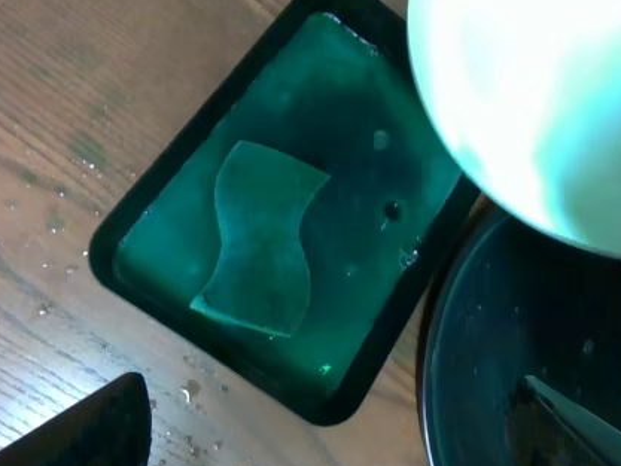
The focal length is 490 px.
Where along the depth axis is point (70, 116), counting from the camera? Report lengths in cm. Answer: 31.8 cm
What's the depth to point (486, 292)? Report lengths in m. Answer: 0.367 m
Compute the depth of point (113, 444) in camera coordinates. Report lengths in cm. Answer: 8.3 cm
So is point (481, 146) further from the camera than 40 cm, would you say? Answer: no
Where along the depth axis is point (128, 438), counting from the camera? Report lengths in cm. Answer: 8.9 cm
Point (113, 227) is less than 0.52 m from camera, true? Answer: yes
